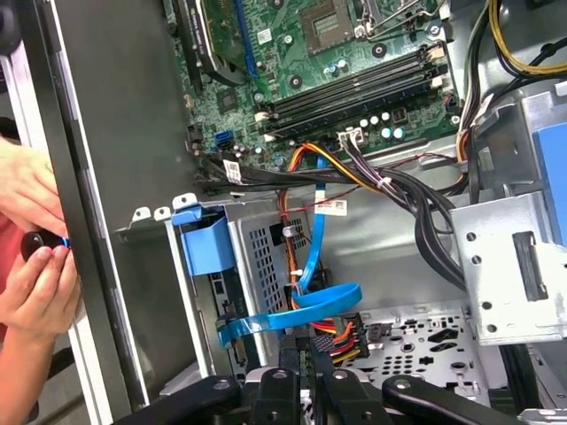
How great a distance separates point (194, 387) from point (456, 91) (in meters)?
0.277

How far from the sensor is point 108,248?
0.716ft

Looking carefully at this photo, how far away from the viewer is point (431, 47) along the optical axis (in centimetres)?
26.8

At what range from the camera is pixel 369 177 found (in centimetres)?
24.7

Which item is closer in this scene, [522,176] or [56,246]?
[522,176]

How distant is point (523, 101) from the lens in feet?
0.457

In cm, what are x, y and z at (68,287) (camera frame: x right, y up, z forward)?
(-26.7, -8.9, 43.8)

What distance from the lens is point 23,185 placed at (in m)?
0.429

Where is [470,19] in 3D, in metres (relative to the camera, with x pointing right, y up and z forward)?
(0.148, 0.153, 0.271)

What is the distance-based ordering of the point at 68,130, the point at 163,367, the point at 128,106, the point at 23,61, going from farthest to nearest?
the point at 23,61 > the point at 128,106 > the point at 163,367 > the point at 68,130

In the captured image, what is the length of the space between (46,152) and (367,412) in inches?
20.84

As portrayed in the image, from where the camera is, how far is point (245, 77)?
0.323m

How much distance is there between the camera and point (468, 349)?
0.761 feet

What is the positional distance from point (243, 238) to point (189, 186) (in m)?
0.143

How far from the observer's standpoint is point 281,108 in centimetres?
31.9

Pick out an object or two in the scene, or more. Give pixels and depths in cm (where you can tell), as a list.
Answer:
- blue cable (292, 312)
- motherboard (337, 80): 29.9 cm

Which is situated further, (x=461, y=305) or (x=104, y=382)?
(x=461, y=305)

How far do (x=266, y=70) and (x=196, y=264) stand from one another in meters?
0.208
